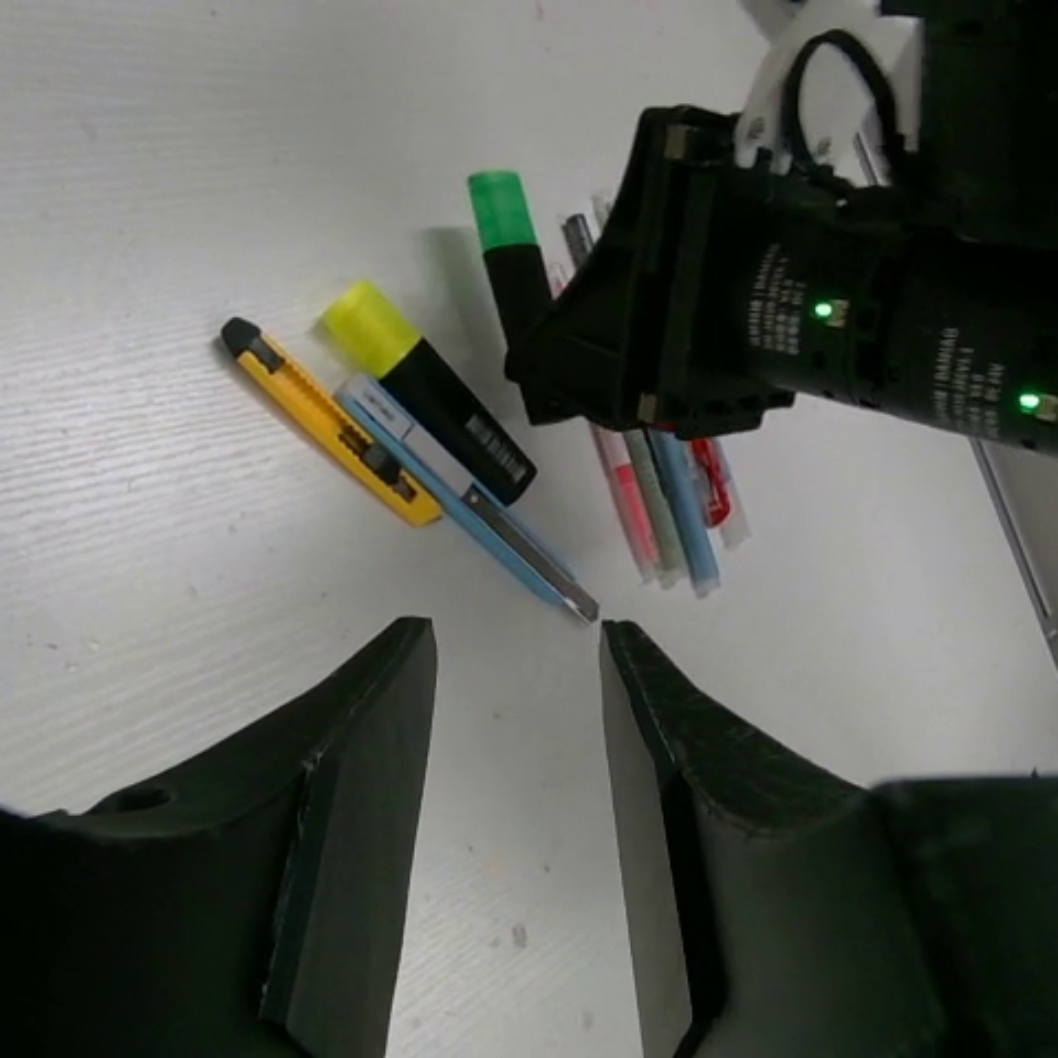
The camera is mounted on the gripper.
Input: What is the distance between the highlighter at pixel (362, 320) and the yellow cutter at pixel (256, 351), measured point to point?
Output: Approximately 4.3 centimeters.
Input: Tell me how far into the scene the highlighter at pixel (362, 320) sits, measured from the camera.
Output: Approximately 32.3 centimeters.
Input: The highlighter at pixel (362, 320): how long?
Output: Approximately 10.3 centimeters.
